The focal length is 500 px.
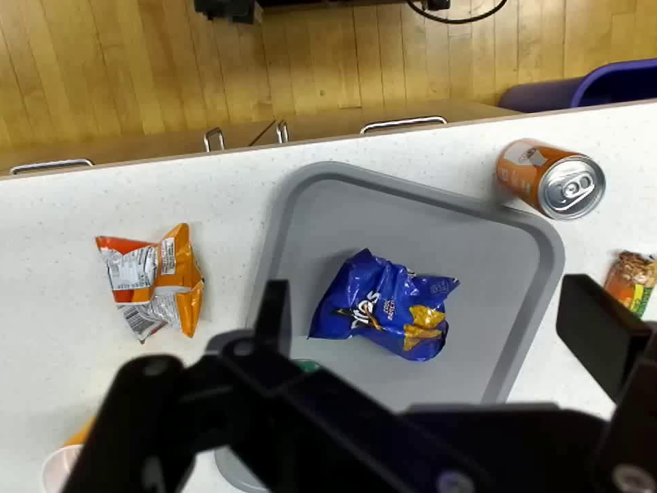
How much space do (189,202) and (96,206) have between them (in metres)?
0.094

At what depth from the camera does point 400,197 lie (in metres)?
0.507

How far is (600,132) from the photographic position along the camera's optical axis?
1.603 feet

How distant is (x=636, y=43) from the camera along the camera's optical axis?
1.369 meters

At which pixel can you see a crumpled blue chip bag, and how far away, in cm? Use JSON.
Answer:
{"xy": [382, 307], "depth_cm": 50.1}

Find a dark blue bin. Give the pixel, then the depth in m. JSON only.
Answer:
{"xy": [640, 78], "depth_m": 0.996}

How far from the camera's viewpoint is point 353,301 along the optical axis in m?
0.494

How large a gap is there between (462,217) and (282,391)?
1.469 feet

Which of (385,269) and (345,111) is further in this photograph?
(345,111)

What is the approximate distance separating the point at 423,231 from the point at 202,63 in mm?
1018

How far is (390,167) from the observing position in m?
0.499

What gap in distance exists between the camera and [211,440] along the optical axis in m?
0.117

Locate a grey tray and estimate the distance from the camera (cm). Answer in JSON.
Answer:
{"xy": [326, 225], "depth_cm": 51.5}

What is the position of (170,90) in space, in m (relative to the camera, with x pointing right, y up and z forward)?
(-0.421, 0.416, 1.335)

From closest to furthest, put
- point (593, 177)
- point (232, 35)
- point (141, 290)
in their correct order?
point (593, 177)
point (141, 290)
point (232, 35)

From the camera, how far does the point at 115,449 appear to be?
86mm

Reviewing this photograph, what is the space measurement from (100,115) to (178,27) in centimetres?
31.7

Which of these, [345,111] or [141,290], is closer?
[141,290]

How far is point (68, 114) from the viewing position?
4.423 feet

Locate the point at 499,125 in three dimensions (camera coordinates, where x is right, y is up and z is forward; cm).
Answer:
(16.6, 11.7, 48.7)
